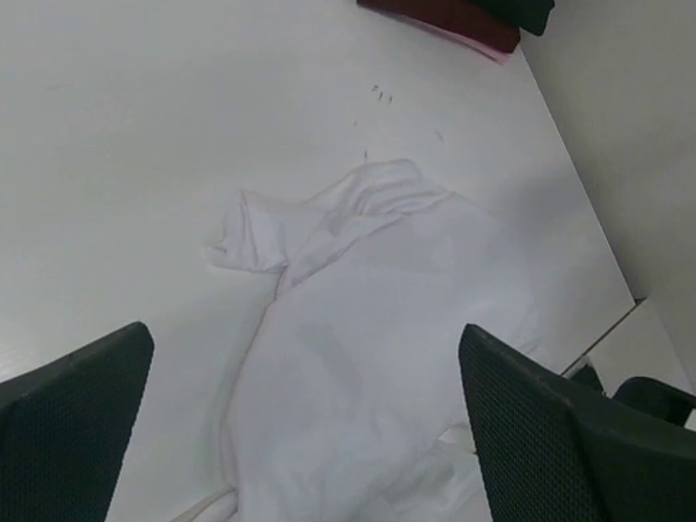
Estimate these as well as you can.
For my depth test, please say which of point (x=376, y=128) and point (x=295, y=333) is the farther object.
point (x=376, y=128)
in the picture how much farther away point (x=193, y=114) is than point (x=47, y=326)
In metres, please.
0.101 metres
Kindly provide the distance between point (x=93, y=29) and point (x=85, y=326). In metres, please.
0.257 metres
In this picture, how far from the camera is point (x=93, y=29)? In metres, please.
0.456 metres
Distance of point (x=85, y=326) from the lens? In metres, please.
0.402 metres
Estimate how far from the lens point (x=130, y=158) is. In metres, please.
0.449 metres
